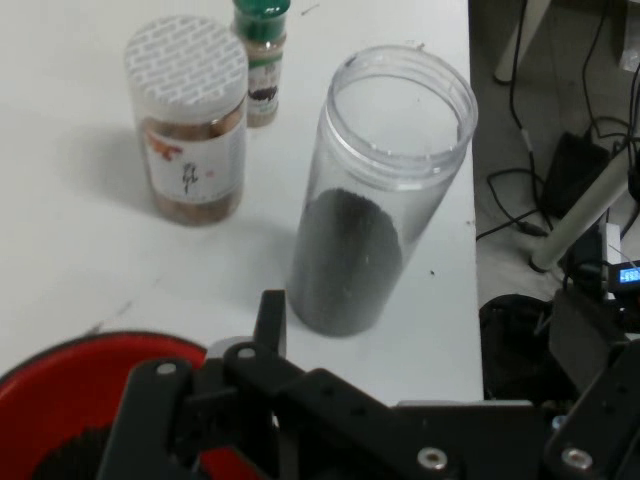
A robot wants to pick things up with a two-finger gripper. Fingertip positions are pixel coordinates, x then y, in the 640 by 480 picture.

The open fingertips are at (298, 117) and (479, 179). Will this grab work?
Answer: Yes

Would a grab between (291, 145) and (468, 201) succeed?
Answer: Yes

